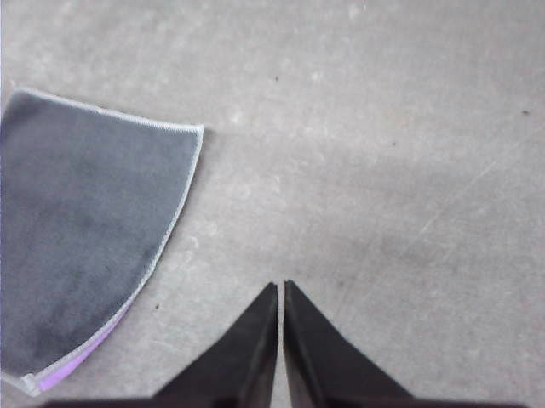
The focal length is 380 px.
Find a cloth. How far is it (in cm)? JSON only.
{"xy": [77, 230], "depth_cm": 34.3}
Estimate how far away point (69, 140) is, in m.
0.386
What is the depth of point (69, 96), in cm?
41.2
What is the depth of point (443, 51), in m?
0.370
